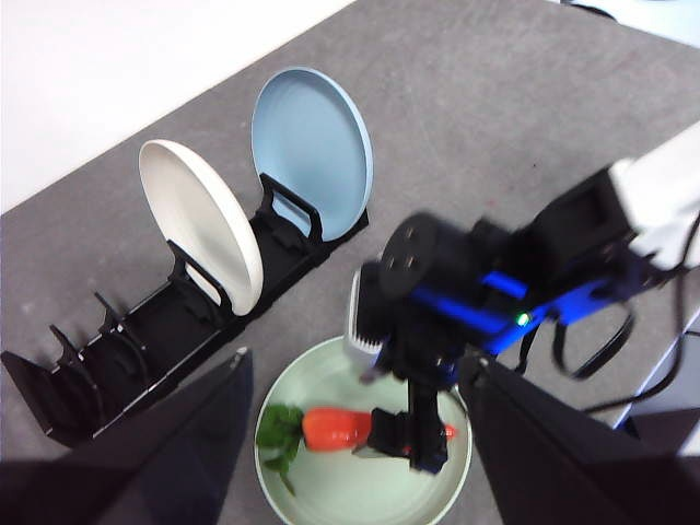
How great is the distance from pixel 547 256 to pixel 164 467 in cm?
24.4

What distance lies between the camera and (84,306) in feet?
2.035

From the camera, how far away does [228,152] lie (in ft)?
2.504

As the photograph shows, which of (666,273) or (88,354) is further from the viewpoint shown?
(88,354)

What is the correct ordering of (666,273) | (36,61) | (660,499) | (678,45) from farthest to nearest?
1. (678,45)
2. (36,61)
3. (666,273)
4. (660,499)

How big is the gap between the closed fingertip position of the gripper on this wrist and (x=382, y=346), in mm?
202

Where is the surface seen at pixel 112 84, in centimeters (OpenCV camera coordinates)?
(-37.6, -27.3, 76.3)

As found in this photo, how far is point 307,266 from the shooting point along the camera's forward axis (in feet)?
1.983

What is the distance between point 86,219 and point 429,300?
609 mm

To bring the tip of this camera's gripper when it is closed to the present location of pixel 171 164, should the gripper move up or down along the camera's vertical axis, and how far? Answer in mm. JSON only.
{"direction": "up", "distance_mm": 128}

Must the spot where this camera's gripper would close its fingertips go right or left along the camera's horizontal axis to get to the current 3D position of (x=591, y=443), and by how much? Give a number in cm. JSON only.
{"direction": "right", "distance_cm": 3.9}

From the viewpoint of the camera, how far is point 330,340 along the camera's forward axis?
522mm

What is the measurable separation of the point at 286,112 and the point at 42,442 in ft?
1.478

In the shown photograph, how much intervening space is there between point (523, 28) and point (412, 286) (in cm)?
76.9

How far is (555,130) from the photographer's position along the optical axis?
707 mm

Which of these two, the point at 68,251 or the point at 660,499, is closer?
the point at 660,499

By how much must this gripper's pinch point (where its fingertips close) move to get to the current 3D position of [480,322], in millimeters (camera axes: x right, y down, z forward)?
(75, 9, 170)

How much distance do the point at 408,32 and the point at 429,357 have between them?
76.8cm

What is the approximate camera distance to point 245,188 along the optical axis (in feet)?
2.338

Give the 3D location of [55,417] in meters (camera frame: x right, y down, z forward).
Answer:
(-0.283, 0.144, 0.466)

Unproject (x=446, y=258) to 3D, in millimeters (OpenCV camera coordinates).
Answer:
(50, -3, 279)

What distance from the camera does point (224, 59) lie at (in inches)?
34.58

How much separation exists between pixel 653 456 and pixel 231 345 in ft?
1.745

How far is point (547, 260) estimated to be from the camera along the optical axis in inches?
11.11

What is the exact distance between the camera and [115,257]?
0.665 metres

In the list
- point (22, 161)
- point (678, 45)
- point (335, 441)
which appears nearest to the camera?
point (335, 441)

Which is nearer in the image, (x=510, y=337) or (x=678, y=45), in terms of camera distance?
(x=510, y=337)
